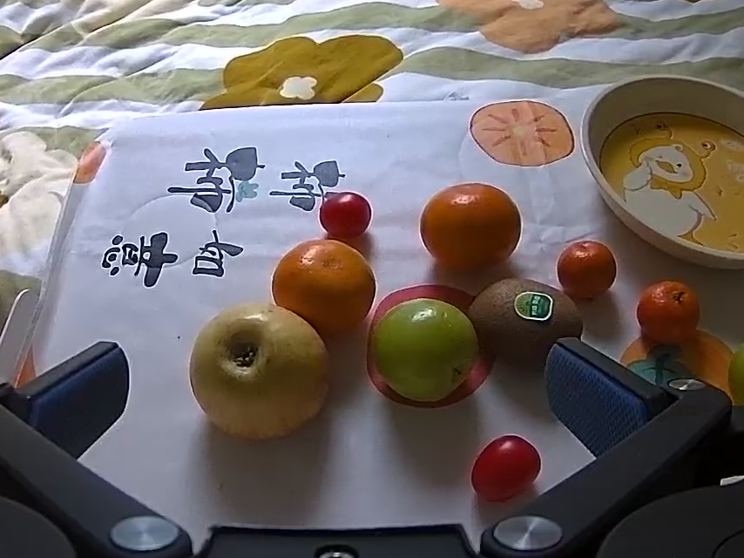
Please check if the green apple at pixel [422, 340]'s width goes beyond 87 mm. No.
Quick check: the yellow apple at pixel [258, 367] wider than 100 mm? No.
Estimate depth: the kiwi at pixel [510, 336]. I'd say 334 mm.
